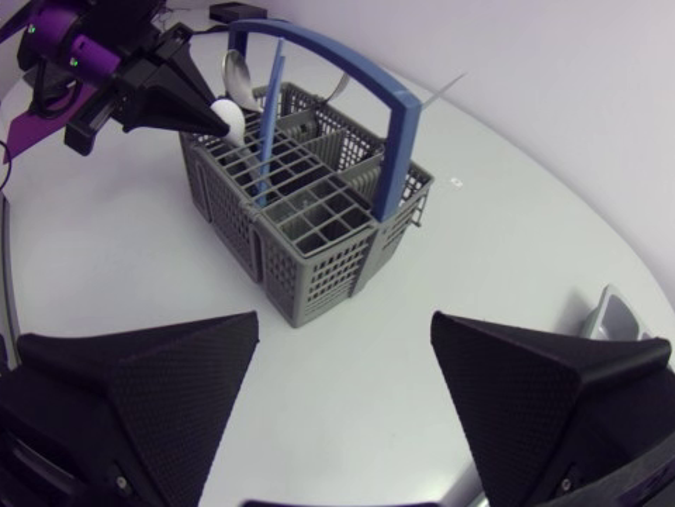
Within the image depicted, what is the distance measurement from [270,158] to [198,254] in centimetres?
14.3

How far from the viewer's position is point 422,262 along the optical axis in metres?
0.363

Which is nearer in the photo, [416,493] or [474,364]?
[474,364]

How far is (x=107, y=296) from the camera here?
10.67 inches

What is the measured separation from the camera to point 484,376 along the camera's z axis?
0.070 metres

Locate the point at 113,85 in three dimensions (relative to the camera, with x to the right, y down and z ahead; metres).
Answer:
(-0.148, -0.107, 0.149)

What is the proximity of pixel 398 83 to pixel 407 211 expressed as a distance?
115 mm

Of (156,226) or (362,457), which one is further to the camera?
(156,226)

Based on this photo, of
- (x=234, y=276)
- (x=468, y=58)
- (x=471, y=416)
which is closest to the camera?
(x=471, y=416)

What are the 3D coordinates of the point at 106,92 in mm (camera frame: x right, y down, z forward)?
(-151, -101, 146)

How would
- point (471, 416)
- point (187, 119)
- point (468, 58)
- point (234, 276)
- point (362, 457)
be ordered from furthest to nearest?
point (468, 58) > point (234, 276) > point (362, 457) > point (187, 119) > point (471, 416)

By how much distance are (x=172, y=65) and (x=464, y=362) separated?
0.829ft

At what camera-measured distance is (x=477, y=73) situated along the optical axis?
57.8cm

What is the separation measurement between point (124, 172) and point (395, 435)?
1.530 ft

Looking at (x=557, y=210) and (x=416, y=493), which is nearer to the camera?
(x=416, y=493)

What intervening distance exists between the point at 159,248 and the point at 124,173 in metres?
0.161

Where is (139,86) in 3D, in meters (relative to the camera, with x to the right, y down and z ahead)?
(-0.128, -0.104, 0.156)

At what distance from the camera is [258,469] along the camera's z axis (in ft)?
0.691

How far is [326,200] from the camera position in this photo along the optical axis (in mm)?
227

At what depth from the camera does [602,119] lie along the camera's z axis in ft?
1.395

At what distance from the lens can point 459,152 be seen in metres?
0.523

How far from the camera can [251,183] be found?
0.747 feet

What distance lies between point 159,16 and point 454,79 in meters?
1.266
